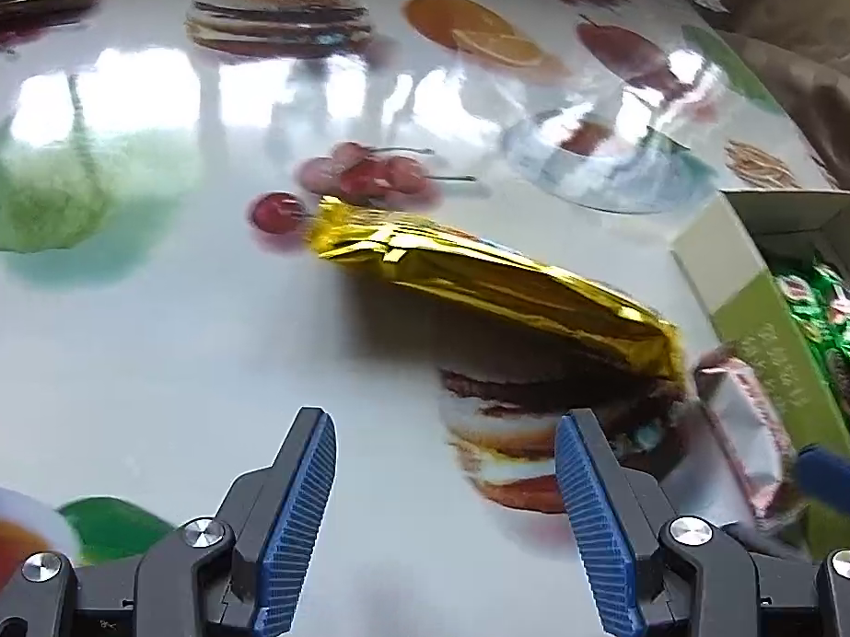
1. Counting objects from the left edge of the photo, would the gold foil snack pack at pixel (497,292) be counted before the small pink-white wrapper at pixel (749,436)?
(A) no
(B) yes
B
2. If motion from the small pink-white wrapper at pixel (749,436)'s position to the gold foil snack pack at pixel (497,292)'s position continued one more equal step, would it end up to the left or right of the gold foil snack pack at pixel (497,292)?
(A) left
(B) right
A
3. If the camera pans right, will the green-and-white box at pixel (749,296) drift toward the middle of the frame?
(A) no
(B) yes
B
